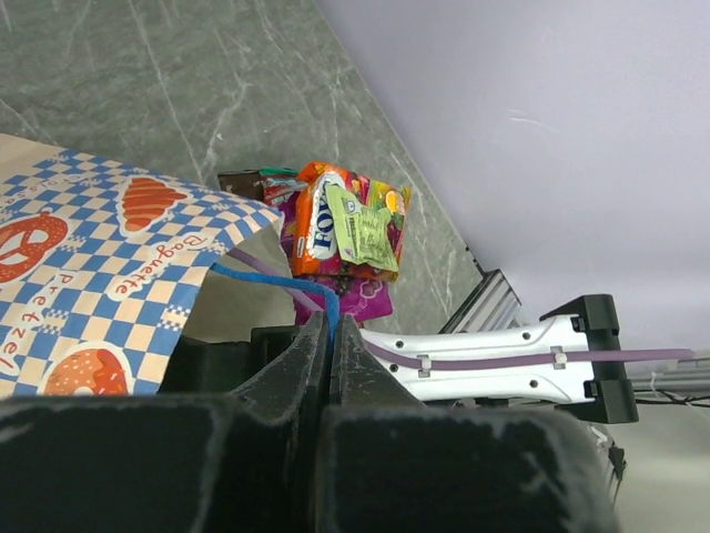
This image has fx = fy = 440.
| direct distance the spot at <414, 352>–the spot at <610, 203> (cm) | 56.5 |
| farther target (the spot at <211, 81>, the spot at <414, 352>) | spot at <211, 81> |
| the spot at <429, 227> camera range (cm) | 81.8 |
